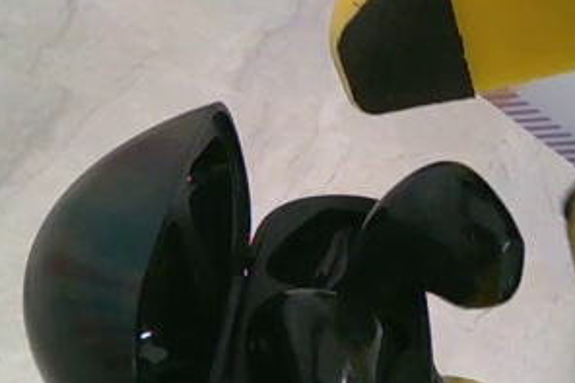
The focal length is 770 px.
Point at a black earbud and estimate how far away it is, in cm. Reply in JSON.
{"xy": [443, 238], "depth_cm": 7.6}
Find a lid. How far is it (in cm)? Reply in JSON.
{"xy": [136, 257], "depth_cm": 6.5}
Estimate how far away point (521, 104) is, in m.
0.74
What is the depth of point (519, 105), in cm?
74.4
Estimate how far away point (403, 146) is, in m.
0.56
